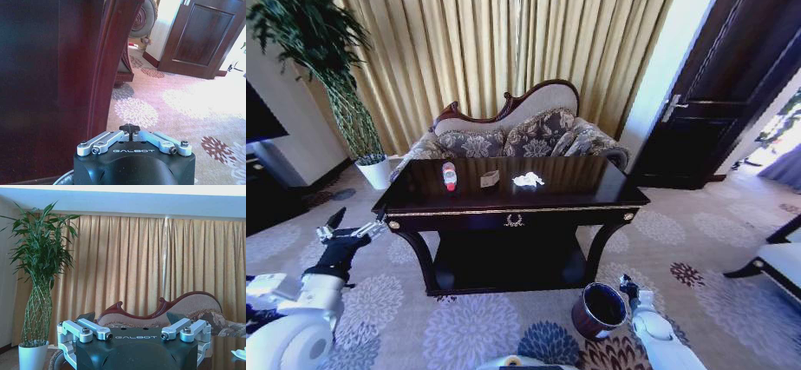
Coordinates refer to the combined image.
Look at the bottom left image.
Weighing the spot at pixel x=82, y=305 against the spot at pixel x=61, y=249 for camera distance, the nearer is the spot at pixel x=61, y=249.
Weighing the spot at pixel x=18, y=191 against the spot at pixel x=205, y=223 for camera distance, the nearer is the spot at pixel x=18, y=191.
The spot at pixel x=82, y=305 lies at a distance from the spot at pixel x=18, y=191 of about 1.8 meters.
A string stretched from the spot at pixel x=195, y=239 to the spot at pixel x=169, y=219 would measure 0.6 meters.
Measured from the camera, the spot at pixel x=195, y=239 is 2.7 meters away.
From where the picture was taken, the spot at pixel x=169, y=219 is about 2.7 meters away.
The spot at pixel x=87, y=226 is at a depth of 2.6 meters.
